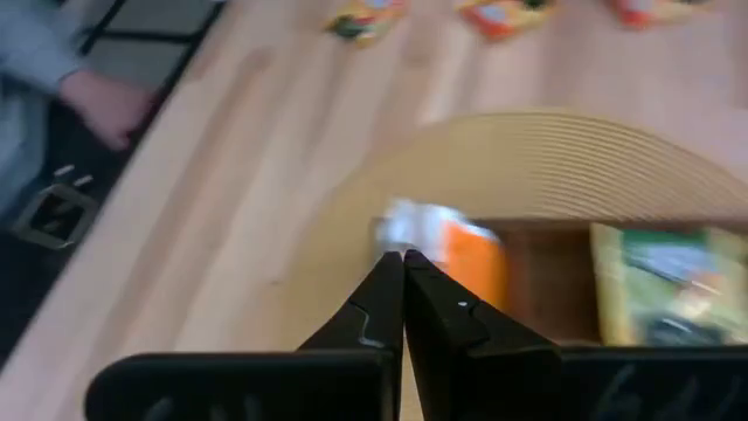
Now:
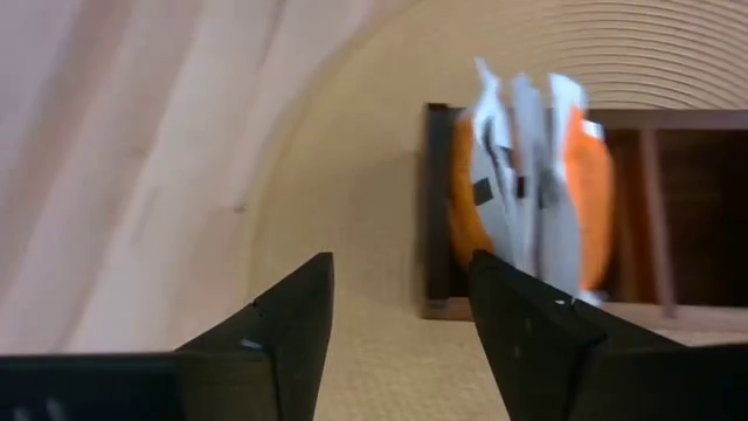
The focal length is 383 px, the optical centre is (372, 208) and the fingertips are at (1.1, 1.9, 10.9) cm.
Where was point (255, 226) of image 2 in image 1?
[284, 294]
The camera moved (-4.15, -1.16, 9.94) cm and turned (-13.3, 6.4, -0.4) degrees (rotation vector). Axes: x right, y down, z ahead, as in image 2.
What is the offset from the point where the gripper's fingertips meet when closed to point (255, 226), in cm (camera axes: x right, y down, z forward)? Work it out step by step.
Match in image 1: (284, 294)
Lens distortion: small
With the camera's turn undone = (284, 294) rotated by (13.3, -6.4, 0.4) degrees = (240, 204)
Parallax in y = 204 − 226 = -22 px
Pixels from centre = 204 − 208 = -4 px
Depth = (focal length × move down − pixels from centre × move ahead) / parallax = (383 × (-1.16) − (-4) × 9.94) / (-22) = (-444.28 − (-39.76)) / (-22) = -404.52 / (-22) = 18.4 cm
Right of the camera = (x − centre x) × depth / focal length = (255 − 372) × 18.4 / 383 = -5.6 cm
Down from the camera = (y − centre y) × depth / focal length = (226 − 208) × 18.4 / 383 = 0.9 cm
Offset = (right, down, depth) − fingertips = (-5.6, 0.9, 18.4) − (1.1, 1.9, 10.9) = (-6.7, -1.0, 7.5) cm
Between the fingers? no
